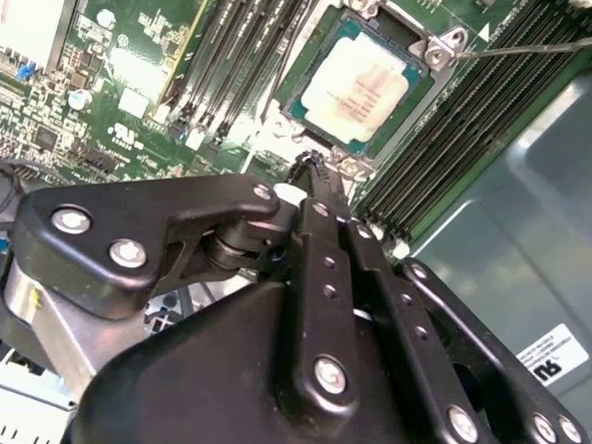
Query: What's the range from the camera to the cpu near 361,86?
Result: 7.7 in
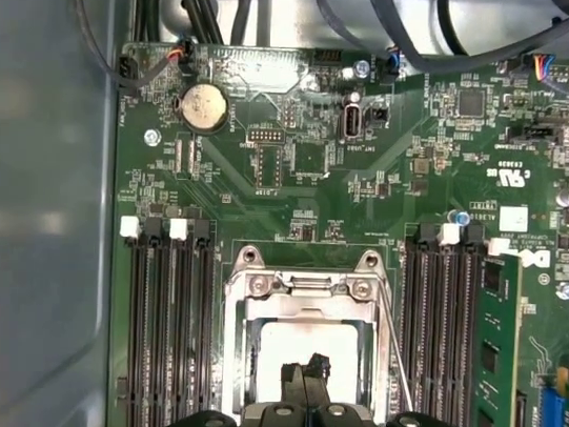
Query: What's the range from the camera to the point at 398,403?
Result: 7.7 in
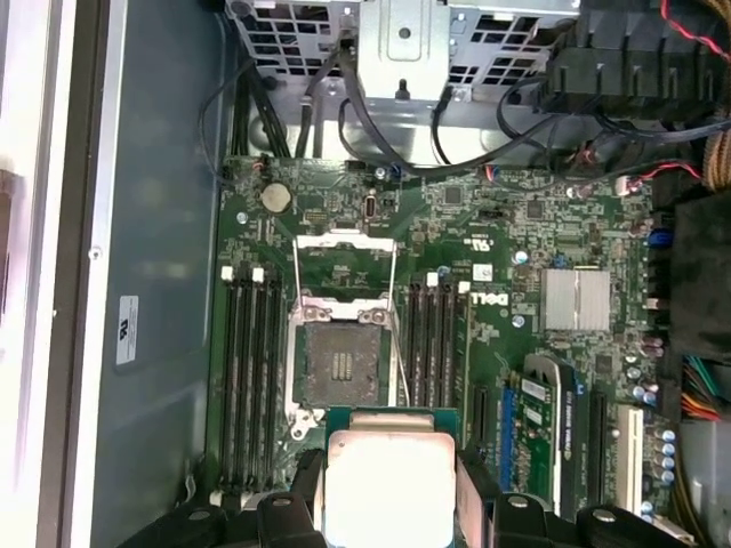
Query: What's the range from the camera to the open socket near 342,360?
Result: 12.2 in
